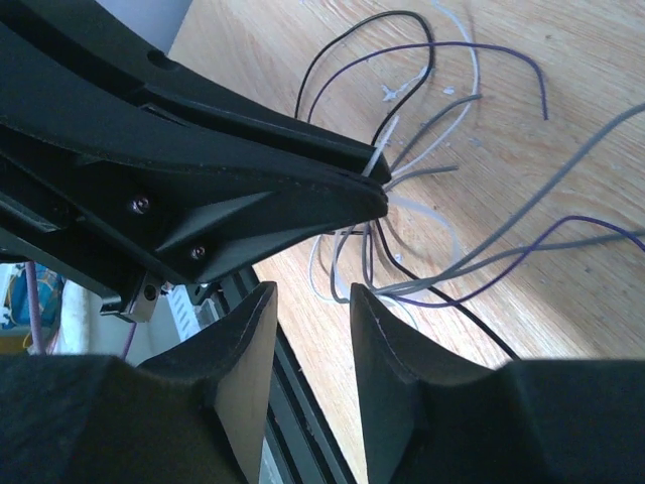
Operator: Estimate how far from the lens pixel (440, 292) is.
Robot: Around 22.6 cm.
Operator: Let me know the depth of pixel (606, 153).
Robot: Around 17.9 cm.
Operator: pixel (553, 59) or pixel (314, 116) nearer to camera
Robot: That would be pixel (553, 59).
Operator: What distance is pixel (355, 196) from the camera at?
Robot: It's roughly 12.4 cm from the lens.
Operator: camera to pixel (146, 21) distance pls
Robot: 55.6 cm, roughly.
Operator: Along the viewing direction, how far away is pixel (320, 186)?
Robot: Its depth is about 11.9 cm.
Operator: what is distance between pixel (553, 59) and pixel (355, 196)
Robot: Roughly 15.3 cm.
